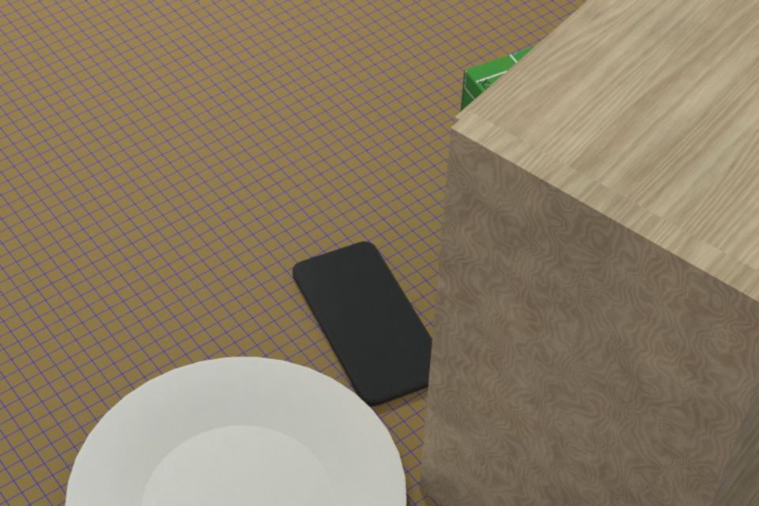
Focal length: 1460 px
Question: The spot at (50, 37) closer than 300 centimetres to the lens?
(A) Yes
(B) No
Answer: (A)

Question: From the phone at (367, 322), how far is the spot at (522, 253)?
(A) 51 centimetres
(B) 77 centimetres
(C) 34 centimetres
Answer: (C)

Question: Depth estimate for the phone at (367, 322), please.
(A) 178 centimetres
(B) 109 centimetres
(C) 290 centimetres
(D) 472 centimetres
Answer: (B)

